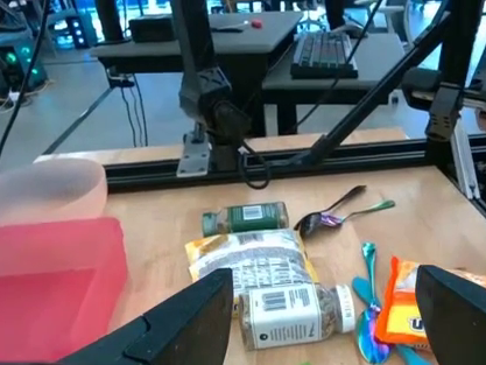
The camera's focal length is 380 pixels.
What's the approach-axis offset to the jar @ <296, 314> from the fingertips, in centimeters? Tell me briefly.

Looking down the gripper's axis, the fingertips are behind the jar @ <296, 314> by 19.5 cm.

